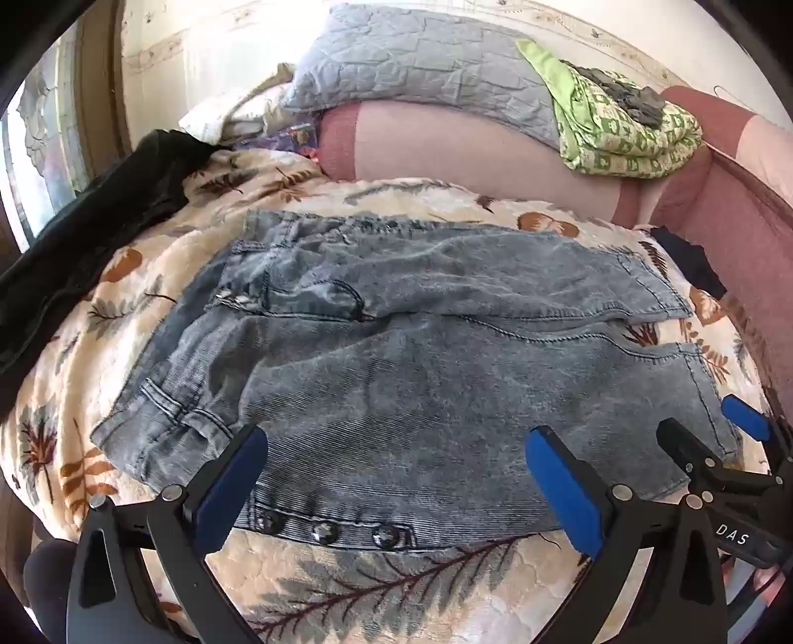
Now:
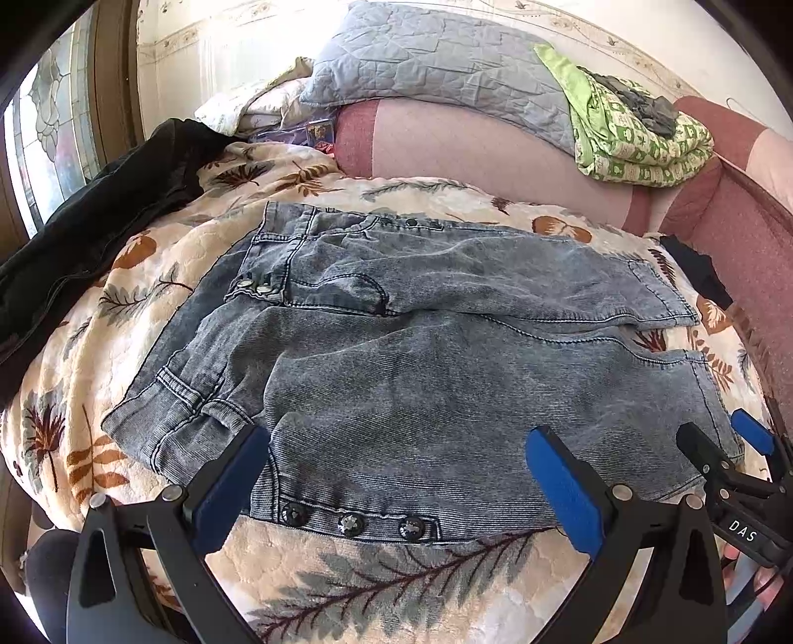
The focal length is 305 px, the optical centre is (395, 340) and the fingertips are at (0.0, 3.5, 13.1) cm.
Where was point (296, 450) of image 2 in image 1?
[271, 459]
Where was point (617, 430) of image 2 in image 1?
[605, 430]
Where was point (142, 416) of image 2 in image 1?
[128, 427]
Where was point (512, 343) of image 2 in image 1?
[494, 343]
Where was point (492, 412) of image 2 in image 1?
[472, 416]
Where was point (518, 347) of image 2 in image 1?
[500, 347]
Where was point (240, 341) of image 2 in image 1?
[219, 351]
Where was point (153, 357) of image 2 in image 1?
[138, 370]
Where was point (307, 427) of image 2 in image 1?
[280, 436]
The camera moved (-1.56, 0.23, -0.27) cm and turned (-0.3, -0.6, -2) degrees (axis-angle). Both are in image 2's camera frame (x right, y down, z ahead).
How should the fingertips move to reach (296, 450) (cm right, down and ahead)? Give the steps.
Same point in image 1: (271, 459)
Lens distortion: too large to triangulate
Depth ≈ 15.4 cm
Right of the camera ≈ -5.4 cm
Down from the camera ≈ 6.1 cm
Offset = (right, down, depth) - fingertips = (-5.4, 6.1, 15.4) - (0.0, 3.5, 13.1) = (-5.4, 2.6, 2.3) cm
Would the fingertips close on that exact spot? no
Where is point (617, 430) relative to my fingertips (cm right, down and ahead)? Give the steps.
Same point in image 1: (605, 430)
Lens distortion: too large to triangulate
Depth ≈ 17.4 cm
Right of the camera ≈ 16.5 cm
Down from the camera ≈ 6.7 cm
Offset = (right, down, depth) - fingertips = (16.5, 6.7, 17.4) - (0.0, 3.5, 13.1) = (16.5, 3.2, 4.3) cm
Would the fingertips close on that exact spot? no
